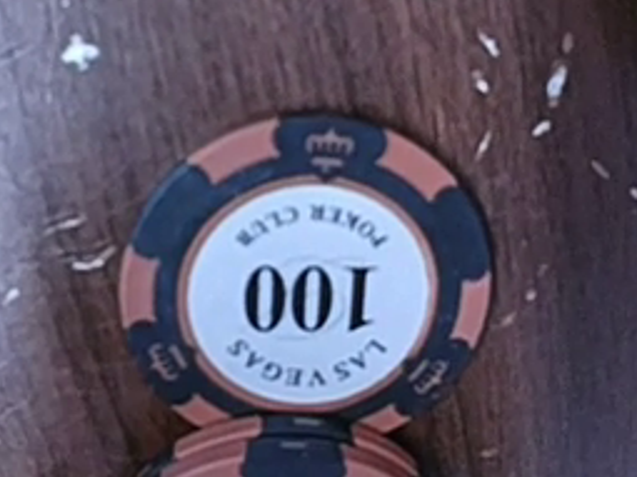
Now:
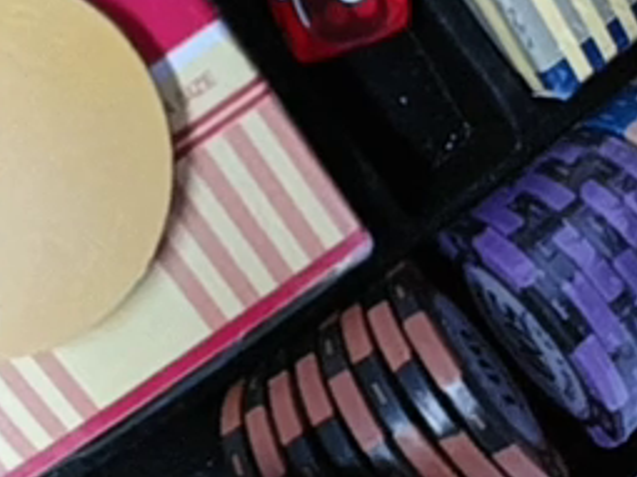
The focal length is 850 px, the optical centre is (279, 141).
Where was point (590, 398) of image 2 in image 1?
moved
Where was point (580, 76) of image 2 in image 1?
out of view
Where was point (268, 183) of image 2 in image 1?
out of view
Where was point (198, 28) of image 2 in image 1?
out of view
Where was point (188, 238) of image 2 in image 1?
out of view
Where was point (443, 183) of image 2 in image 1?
out of view
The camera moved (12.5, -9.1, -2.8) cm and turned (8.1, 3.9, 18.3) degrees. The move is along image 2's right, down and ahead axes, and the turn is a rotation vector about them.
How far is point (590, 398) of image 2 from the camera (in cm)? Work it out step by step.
In image 1: it moved, so can't triangulate
Depth by eye ≈ 9.9 cm
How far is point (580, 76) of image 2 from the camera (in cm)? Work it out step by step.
In image 1: out of view, so can't triangulate
Depth by eye ≈ 11.2 cm
